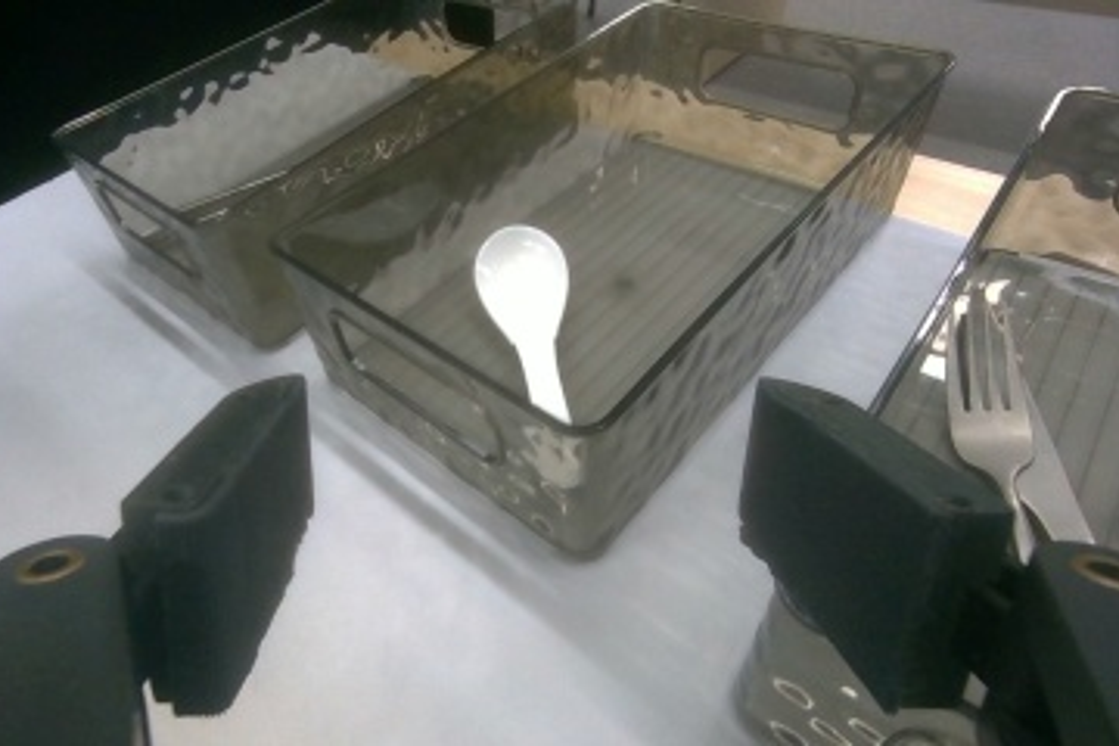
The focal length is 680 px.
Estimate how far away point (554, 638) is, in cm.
21.7
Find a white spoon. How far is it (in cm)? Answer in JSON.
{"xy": [523, 281], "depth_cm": 30.7}
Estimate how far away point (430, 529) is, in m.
0.250
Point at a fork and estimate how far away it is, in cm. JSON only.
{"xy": [986, 383], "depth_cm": 26.0}
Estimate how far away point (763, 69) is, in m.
0.346
